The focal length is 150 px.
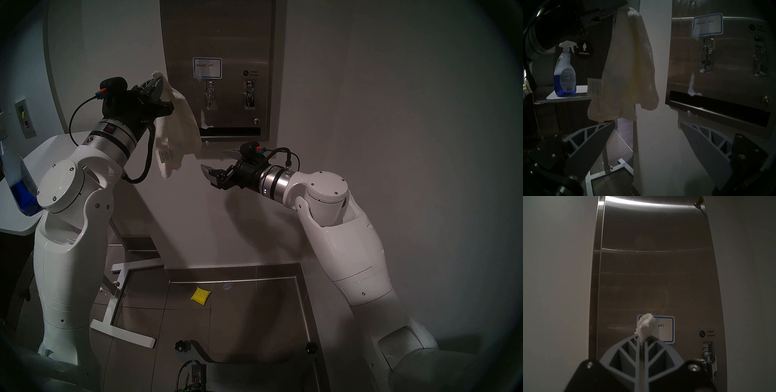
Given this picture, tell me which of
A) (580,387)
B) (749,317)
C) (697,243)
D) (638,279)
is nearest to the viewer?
(580,387)

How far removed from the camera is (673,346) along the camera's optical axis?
1.032 ft

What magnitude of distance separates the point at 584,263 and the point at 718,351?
1.321ft

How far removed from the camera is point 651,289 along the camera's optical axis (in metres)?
0.334

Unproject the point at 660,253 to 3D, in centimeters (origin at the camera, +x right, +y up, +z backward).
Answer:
(2.9, 9.9, -36.5)

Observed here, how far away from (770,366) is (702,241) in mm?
508

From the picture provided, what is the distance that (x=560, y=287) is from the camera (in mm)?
344

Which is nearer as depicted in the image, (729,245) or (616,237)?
(616,237)

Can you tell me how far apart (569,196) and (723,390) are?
696mm

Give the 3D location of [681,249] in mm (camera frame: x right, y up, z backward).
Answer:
(86, 117, -390)

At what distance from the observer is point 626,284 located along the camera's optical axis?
0.317 meters

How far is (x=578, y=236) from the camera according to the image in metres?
0.387

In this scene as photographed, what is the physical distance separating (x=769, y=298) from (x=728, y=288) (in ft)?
0.690

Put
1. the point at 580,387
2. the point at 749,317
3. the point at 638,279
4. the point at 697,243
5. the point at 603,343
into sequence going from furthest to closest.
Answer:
the point at 749,317 → the point at 697,243 → the point at 638,279 → the point at 603,343 → the point at 580,387

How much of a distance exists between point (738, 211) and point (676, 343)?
25.56 inches

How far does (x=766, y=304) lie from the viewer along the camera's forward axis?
52.3 cm

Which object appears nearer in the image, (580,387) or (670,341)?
(580,387)

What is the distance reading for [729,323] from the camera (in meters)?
0.455

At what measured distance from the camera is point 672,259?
0.373 meters

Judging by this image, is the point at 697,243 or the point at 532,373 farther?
the point at 697,243

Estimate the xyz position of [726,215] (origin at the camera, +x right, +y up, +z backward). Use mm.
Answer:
(316, 320, -573)

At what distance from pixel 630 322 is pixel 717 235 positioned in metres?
0.459

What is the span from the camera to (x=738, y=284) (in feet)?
1.653
